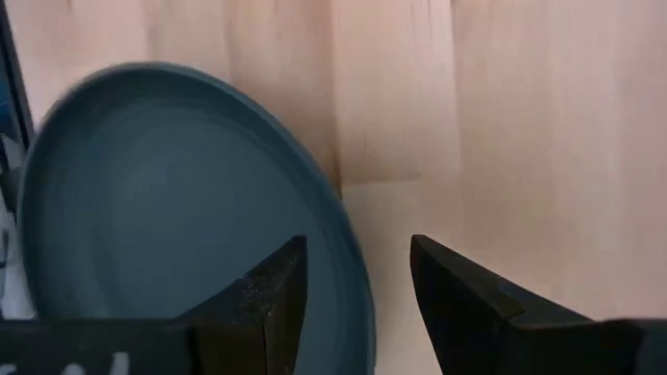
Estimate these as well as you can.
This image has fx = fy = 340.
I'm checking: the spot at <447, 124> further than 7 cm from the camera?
Yes.

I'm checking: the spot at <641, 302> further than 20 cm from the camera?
No.

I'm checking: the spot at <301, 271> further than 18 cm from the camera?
No.

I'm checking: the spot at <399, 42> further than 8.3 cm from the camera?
Yes.

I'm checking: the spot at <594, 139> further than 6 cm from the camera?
Yes.

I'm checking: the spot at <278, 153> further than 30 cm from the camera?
No.

